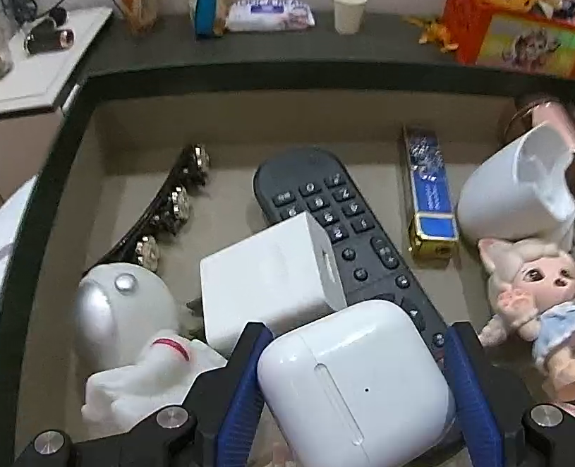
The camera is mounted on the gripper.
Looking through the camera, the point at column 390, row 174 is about 22.6 centimetres away.
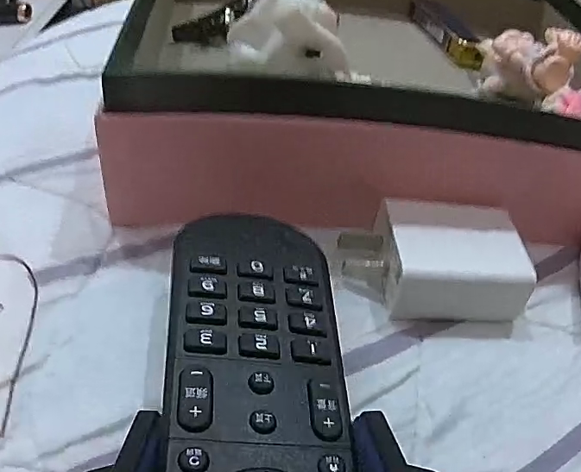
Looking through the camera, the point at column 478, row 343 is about 16.4 centimetres away.
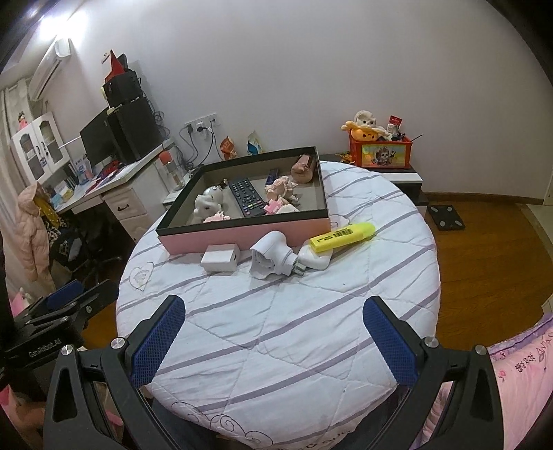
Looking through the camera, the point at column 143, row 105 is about 96.9 centimetres away.
